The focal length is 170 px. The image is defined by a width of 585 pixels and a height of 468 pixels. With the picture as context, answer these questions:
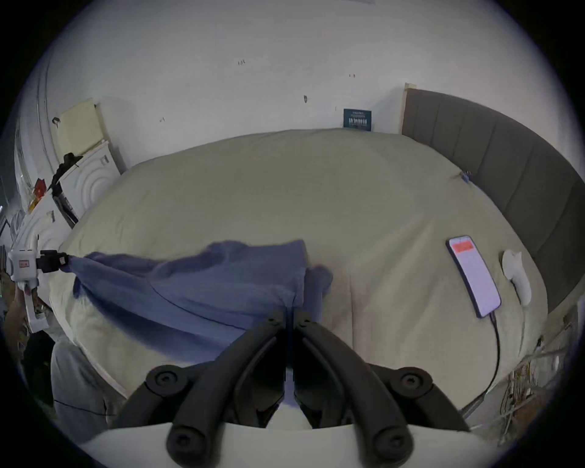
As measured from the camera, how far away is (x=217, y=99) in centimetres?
76.4

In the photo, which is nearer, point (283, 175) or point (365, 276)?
point (365, 276)

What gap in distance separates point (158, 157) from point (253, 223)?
4.174ft

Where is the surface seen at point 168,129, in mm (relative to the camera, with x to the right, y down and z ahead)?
(-865, -730, 859)

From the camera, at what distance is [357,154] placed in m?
0.512

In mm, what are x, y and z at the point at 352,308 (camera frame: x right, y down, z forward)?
(77, 94, 199)

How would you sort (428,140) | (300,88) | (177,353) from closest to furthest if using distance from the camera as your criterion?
(177,353) → (428,140) → (300,88)

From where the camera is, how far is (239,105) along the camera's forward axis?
2.651 feet

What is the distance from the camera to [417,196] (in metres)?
0.332

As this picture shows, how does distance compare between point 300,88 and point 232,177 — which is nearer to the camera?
point 232,177

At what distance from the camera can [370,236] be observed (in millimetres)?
273

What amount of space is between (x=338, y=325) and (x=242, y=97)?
1.131 m

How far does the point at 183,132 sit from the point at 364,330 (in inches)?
53.45

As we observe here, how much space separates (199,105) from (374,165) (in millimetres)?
1068

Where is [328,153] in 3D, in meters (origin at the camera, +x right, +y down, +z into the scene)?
(0.121, -0.270, 0.529)

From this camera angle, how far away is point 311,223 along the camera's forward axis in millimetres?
304

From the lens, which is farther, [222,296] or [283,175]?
[283,175]

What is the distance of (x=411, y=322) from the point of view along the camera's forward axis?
0.565 feet

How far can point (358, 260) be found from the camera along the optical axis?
0.805 ft

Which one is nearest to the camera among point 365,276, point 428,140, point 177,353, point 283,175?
point 177,353

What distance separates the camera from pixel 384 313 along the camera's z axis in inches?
7.41

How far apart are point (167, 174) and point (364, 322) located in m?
0.848

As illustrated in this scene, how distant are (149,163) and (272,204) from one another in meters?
1.202
